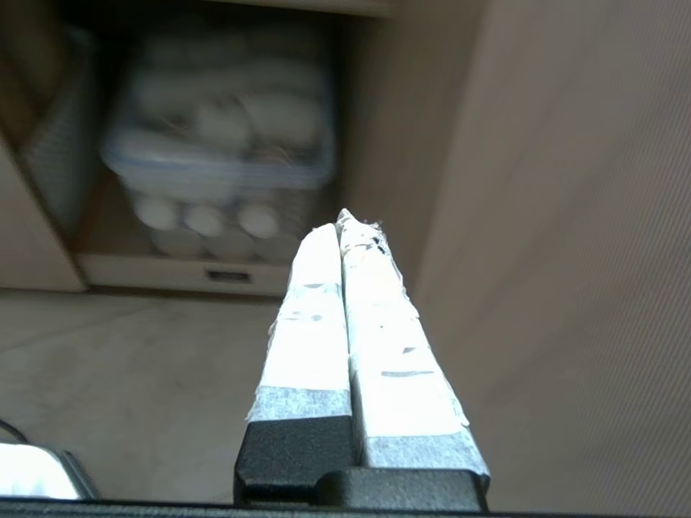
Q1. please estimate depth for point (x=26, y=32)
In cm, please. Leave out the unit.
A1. 59.4

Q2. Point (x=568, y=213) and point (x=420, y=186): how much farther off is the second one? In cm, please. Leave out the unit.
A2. 16.0

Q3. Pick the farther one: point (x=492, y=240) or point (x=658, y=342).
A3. point (x=492, y=240)

